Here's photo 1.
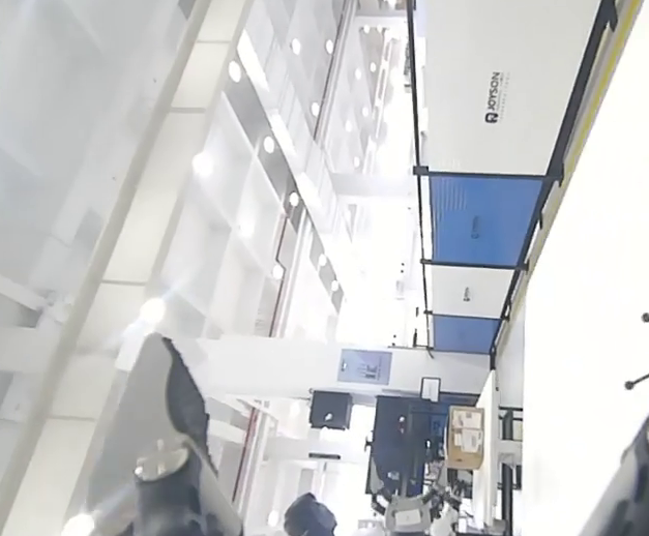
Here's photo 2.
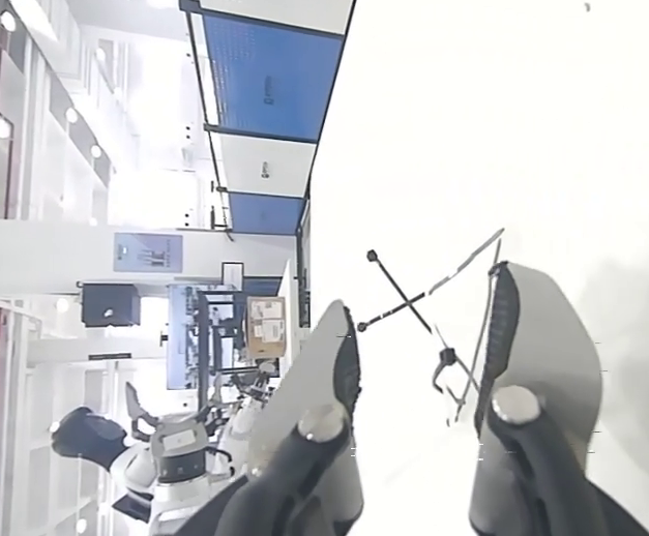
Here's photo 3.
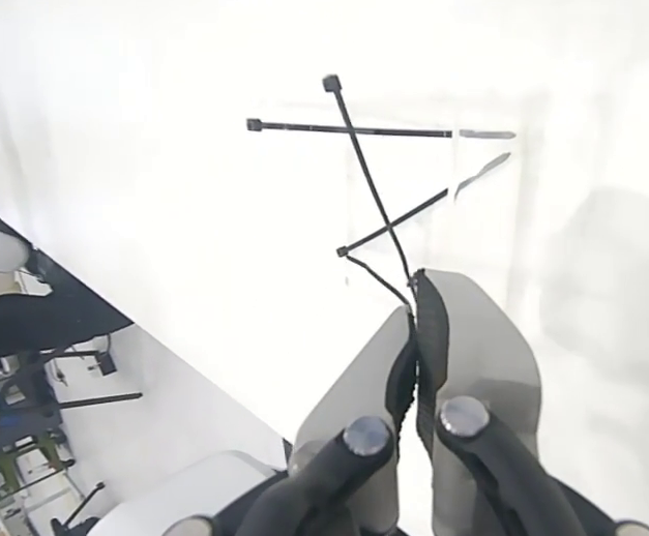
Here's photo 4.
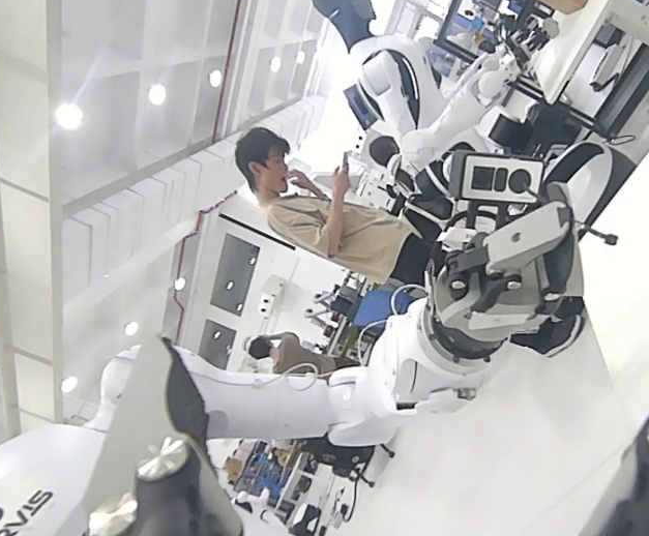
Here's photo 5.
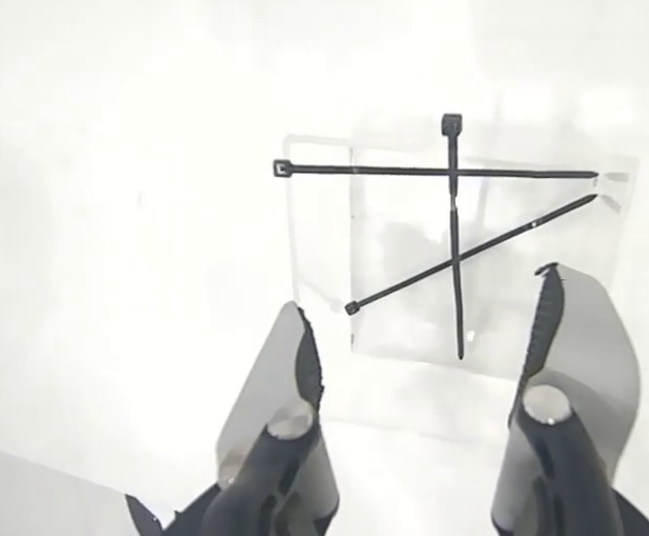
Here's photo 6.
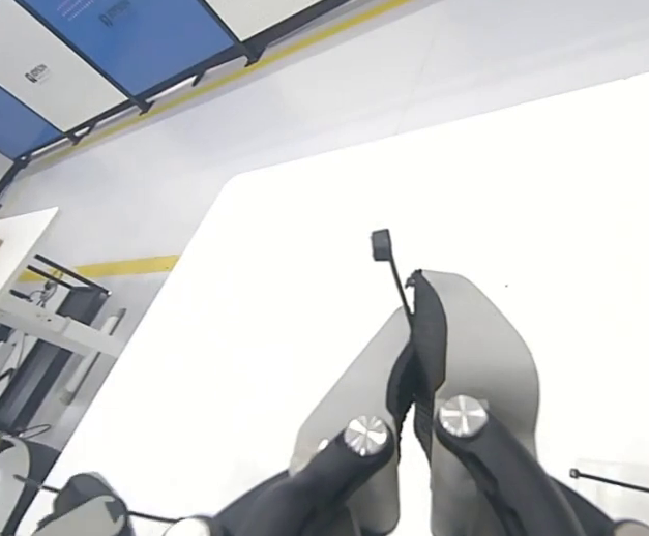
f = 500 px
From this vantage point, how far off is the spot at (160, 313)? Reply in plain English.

0.71 m from the camera.

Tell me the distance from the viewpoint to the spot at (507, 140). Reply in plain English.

Approximately 0.46 m.

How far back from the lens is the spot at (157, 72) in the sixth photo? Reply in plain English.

Around 3.80 m.

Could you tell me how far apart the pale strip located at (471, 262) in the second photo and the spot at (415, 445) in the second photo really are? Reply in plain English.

approx 0.14 m

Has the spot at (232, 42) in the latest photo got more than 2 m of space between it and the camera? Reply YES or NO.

YES.

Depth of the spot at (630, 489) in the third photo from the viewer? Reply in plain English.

I'd estimate 0.14 m.

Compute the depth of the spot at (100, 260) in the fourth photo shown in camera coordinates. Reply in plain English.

Looks like 5.06 m.

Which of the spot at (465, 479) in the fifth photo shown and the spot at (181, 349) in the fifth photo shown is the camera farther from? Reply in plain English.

The spot at (181, 349) in the fifth photo shown is the farther one.

